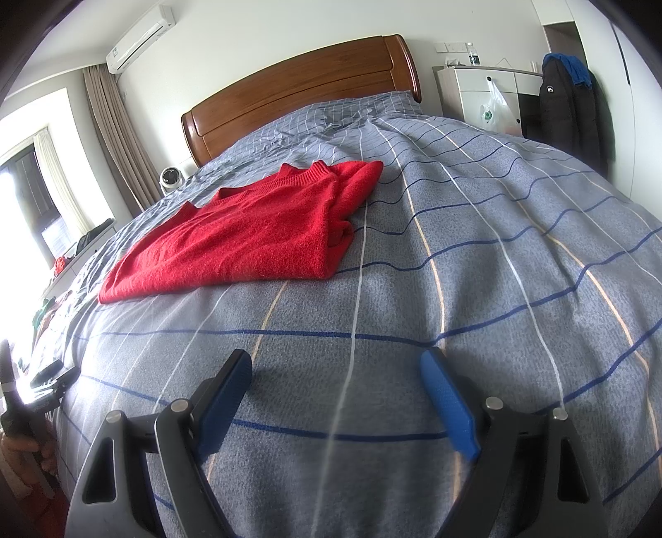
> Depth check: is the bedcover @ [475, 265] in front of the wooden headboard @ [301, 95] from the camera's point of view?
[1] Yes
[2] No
1
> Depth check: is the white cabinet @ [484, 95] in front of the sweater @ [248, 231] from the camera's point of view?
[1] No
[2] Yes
1
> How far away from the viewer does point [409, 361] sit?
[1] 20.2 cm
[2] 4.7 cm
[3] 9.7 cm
3
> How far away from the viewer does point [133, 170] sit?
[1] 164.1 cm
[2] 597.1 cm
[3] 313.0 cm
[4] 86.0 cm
1
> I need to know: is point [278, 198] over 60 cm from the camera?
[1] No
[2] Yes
1
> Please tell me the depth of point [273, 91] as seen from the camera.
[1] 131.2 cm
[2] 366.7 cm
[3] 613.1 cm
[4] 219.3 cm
1
